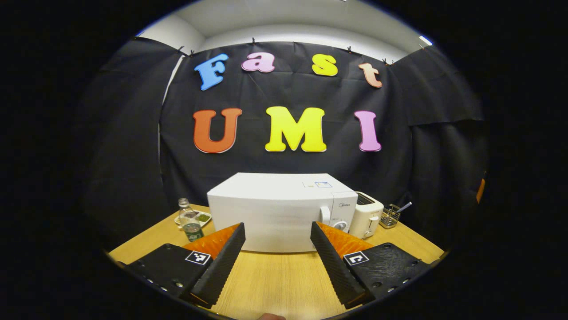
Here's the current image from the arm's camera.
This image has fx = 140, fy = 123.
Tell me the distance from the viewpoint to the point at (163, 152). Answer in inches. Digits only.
25.2
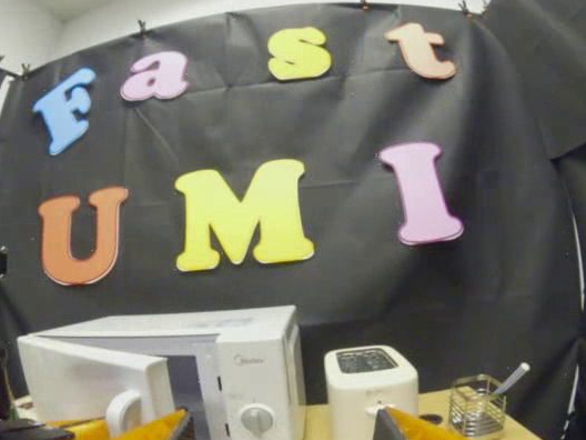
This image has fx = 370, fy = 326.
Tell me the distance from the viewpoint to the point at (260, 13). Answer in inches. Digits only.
44.4
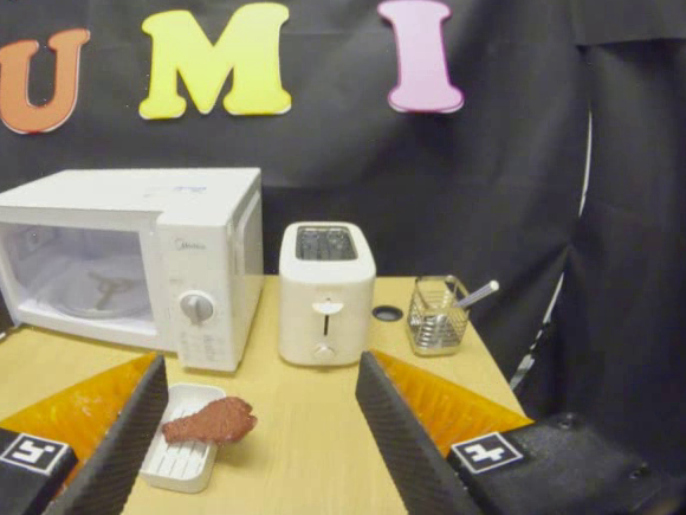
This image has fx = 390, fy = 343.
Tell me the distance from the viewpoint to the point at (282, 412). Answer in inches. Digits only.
17.3
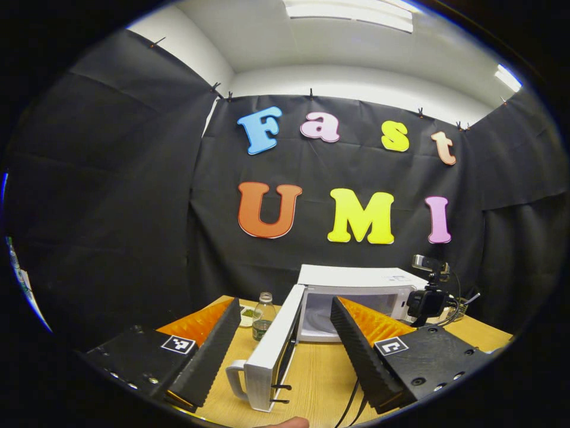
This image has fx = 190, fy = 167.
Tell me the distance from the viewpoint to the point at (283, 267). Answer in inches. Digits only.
32.0
